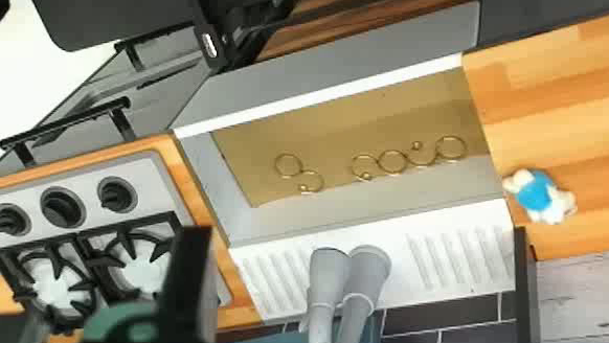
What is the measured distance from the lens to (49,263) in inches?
38.91

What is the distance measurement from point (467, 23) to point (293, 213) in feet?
1.036

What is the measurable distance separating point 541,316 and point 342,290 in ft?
0.723

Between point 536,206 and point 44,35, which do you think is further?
point 44,35

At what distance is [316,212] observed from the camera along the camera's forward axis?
0.925 metres

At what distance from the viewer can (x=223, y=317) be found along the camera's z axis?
100.0 centimetres

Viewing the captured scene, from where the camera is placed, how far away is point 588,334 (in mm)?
650

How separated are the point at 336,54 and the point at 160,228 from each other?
297mm

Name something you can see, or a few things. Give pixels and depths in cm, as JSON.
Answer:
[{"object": "worktop", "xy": [573, 87], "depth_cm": 67.8}, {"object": "tap", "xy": [357, 303], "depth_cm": 80.8}]

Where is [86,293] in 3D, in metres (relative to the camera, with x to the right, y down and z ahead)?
(-0.284, 0.158, 0.997)

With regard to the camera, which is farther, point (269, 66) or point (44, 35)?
point (44, 35)

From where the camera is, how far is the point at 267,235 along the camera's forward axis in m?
0.933

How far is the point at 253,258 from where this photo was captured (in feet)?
3.056

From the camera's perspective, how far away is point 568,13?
2.263 ft

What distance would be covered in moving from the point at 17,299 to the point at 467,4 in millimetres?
696

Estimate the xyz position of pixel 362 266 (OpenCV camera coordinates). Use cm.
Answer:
(6.4, 10.5, 84.9)

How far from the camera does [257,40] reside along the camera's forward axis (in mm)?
1099

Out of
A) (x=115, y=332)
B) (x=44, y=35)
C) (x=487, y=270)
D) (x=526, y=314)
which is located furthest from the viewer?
(x=44, y=35)
